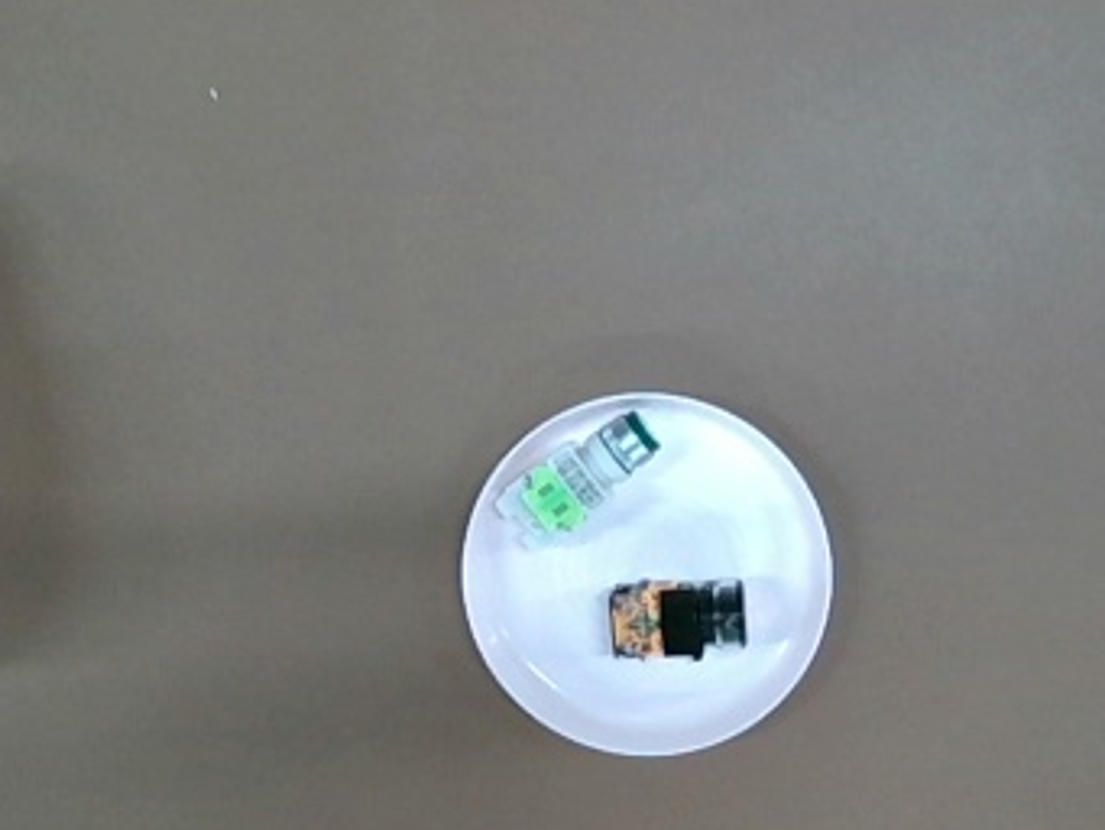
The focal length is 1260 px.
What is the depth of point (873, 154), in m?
0.609
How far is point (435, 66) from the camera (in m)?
0.608
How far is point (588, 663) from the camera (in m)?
0.649
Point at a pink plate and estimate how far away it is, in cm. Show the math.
Position in the image: (756, 675)
Edge pixels: (461, 575), (834, 575)
Span in pixels = 834 - 461 = 373 px
Real span ≈ 18.7 cm
Distance = focal length × real span / span in pixels = 1260 × 18.7 / 373 = 63.2 cm
